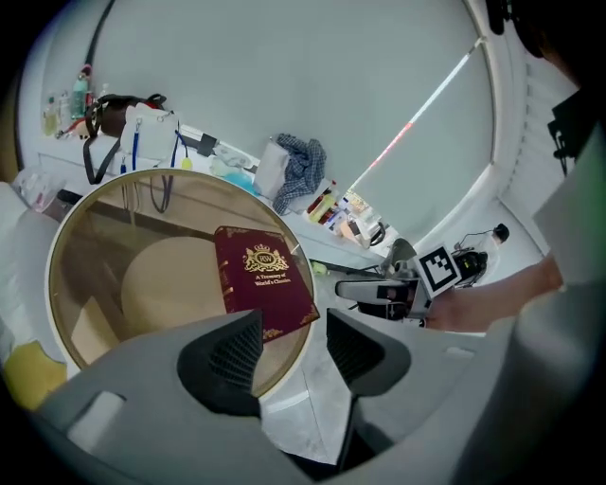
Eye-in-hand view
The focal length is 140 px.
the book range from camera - 240 mm
